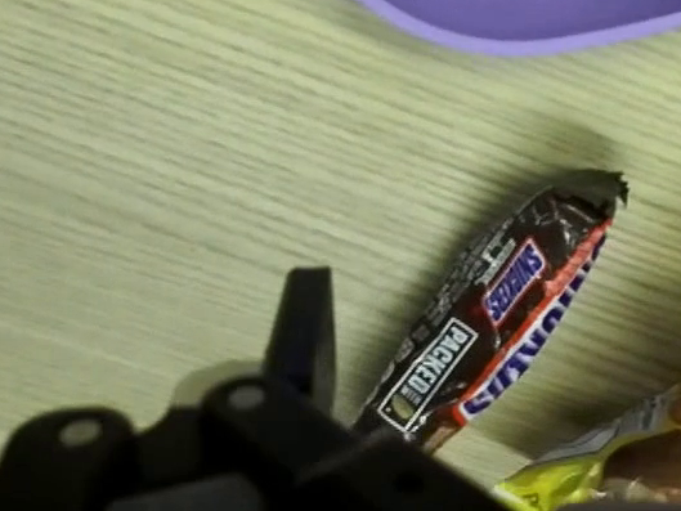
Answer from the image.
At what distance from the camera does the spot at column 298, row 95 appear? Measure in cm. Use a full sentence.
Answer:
From the viewpoint of this photo, the spot at column 298, row 95 is 27 cm away.
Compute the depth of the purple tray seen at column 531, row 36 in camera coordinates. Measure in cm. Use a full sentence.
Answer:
The photo places the purple tray seen at column 531, row 36 at a depth of 23 cm.
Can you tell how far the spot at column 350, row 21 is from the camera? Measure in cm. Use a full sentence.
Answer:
Along the camera's viewing axis, the spot at column 350, row 21 is 26 cm out.
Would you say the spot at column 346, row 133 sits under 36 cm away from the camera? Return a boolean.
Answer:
True
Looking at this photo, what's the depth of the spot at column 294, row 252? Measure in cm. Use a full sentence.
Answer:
The range from the camera to the spot at column 294, row 252 is 29 cm.
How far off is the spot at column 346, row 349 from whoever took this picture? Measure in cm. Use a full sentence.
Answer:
The spot at column 346, row 349 appears at a camera distance of 30 cm.
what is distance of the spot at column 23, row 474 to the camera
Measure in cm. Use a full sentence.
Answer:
The distance between the lens and the spot at column 23, row 474 is 10 cm.
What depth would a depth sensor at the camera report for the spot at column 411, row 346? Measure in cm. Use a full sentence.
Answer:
The estimated depth of the spot at column 411, row 346 from the camera is 28 cm.
